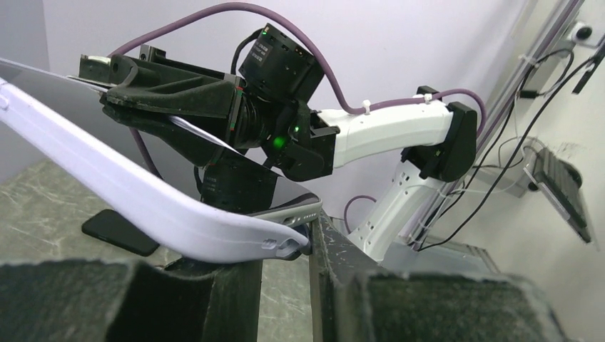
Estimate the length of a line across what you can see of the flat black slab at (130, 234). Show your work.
Actual size ≈ 15.6 cm
Edges: (90, 218), (159, 246)
Size in pixels = √((159 - 90)² + (246 - 218)²) = 74 px
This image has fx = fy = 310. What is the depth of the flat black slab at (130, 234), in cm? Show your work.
Depth = focal length × actual size / size in pixels = 310 × 15.6 / 74 = 65.4 cm
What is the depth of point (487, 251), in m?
1.062
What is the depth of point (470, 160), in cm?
44.8
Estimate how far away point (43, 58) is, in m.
0.678
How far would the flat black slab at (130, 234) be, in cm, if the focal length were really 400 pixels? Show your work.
Depth = focal length × actual size / size in pixels = 400 × 15.6 / 74 = 84.3 cm
